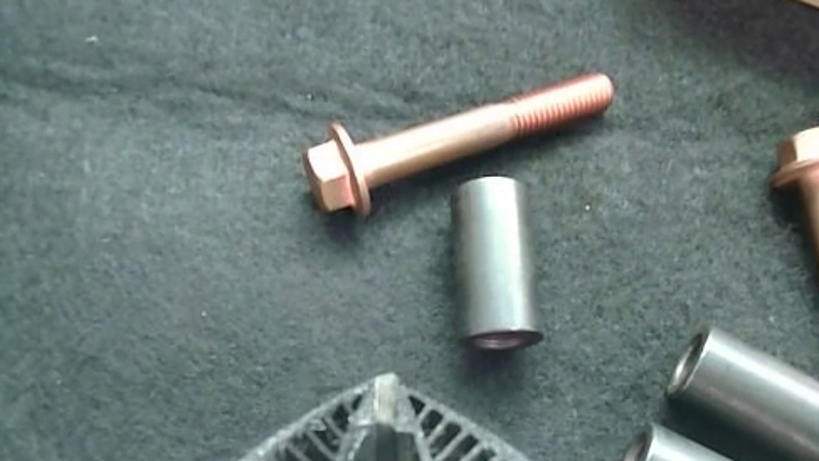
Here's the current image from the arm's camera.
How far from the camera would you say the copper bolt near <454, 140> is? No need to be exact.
16 centimetres.
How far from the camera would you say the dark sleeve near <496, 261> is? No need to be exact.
16 centimetres.
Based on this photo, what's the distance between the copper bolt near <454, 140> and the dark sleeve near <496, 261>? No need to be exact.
3 centimetres.
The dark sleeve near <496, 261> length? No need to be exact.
4 centimetres.
